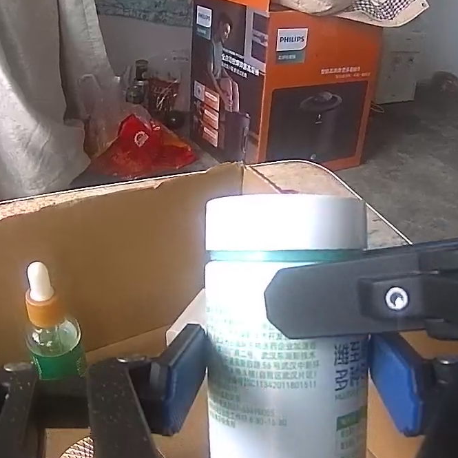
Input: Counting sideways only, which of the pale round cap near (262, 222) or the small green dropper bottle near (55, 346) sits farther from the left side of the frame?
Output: the pale round cap
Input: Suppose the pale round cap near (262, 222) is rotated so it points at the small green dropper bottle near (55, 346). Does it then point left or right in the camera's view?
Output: left
